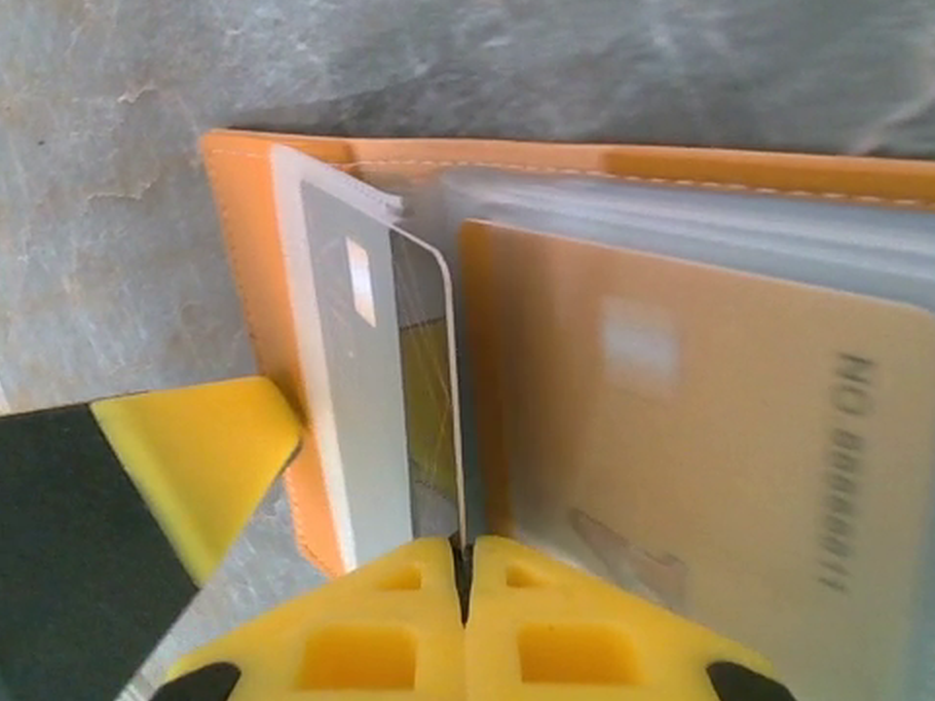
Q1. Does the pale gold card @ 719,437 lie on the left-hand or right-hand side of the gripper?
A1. right

